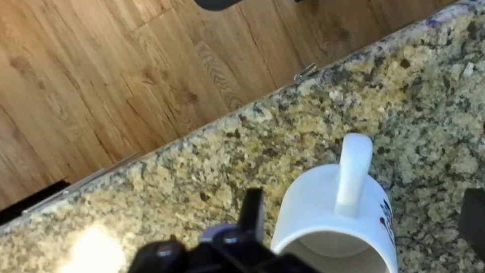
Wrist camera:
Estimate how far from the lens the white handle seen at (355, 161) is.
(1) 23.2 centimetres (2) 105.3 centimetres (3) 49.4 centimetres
1

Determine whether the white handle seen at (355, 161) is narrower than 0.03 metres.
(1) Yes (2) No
1

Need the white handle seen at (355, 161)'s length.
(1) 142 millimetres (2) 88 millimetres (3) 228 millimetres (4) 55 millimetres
4

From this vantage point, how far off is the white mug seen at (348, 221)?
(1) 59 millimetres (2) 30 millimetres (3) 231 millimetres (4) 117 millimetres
3

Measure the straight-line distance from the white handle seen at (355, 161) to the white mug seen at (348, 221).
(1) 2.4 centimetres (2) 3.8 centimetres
2

